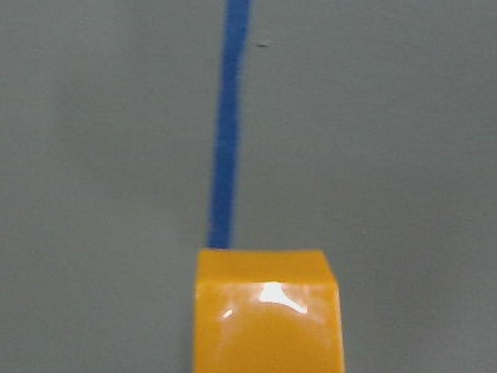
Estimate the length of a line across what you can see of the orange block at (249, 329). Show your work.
Actual size ≈ 3.1 cm
Endpoints: (195, 329), (340, 329)
Size in the image = 340 − 195 = 145 px
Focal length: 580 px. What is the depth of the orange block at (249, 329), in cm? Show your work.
Depth = focal length × actual size / size in the image = 580 × 3.1 / 145 = 12.4 cm
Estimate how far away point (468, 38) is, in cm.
22.3
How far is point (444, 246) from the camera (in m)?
0.23
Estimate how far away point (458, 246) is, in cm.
22.4
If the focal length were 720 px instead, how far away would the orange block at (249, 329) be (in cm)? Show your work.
Depth = focal length × actual size / size in the image = 720 × 3.1 / 145 = 15.4 cm
